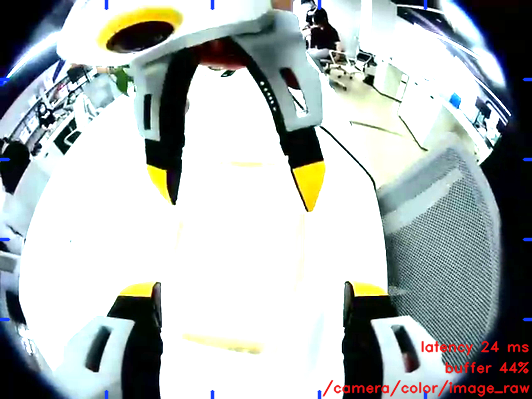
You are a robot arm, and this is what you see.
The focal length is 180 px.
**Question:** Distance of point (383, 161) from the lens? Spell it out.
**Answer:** One thousand three hundred seventy-three millimetres.

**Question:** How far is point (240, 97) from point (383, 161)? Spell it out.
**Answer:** One thousand five hundred sixty-four millimetres.

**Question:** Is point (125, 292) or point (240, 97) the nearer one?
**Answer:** Point (125, 292).

